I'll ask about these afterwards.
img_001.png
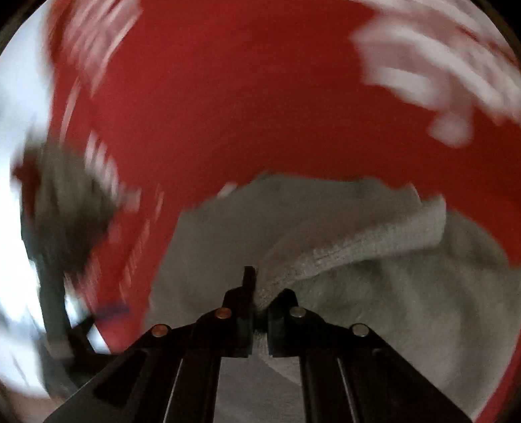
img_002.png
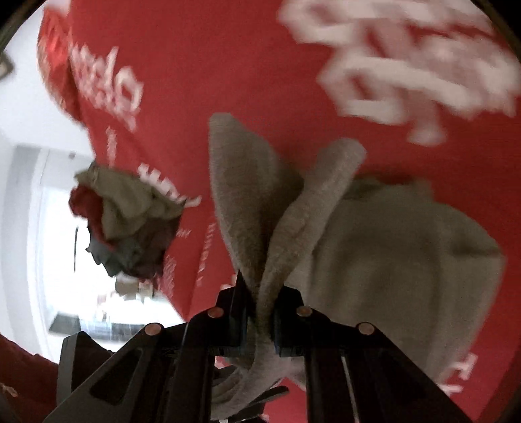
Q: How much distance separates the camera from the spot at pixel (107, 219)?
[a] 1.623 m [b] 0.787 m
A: b
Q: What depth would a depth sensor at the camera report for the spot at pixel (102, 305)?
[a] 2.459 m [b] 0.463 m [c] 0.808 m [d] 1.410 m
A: a
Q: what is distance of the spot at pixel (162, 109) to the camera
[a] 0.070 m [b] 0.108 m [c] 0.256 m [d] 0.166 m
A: c
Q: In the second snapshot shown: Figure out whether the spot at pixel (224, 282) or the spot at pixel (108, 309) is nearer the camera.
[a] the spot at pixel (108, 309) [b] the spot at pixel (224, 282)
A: b
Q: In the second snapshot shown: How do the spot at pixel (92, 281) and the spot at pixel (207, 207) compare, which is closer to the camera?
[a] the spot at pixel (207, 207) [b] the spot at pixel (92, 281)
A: a
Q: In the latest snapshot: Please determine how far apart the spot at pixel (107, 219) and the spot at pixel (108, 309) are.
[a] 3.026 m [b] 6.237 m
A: a
